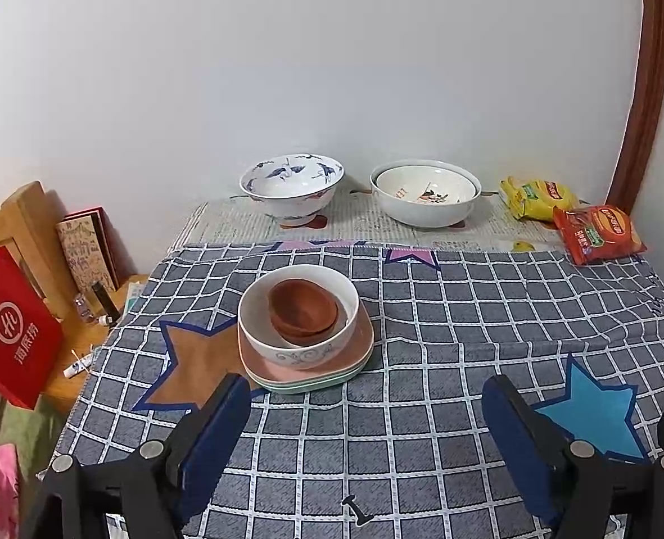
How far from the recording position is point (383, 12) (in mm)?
489

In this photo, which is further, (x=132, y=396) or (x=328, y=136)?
(x=328, y=136)

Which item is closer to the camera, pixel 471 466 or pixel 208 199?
pixel 471 466

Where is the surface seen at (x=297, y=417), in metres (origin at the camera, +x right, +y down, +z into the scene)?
(-0.037, 0.146, 0.321)

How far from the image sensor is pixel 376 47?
0.532m

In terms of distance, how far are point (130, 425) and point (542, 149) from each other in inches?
33.88

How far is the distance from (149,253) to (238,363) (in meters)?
0.580

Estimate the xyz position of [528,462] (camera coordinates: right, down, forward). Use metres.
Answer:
(0.050, 0.051, 0.069)

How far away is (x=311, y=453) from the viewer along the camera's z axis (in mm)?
284

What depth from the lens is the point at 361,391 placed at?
334 mm

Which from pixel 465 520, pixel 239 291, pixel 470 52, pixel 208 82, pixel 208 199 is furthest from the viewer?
pixel 208 199

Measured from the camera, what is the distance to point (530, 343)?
0.348 m

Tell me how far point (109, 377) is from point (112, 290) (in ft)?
1.762

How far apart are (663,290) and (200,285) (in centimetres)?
78.6

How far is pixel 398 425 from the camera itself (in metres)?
0.305

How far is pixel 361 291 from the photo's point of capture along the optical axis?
0.457 meters

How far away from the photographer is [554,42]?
0.475 m

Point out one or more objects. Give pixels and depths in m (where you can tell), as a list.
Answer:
- white patterned bowl (298, 345)
- pink plate (355, 358): 0.331 m
- blue-and-white bowl (290, 185): 0.654 m
- red paper bag (1, 329)
- yellow snack bag (538, 191): 0.576 m
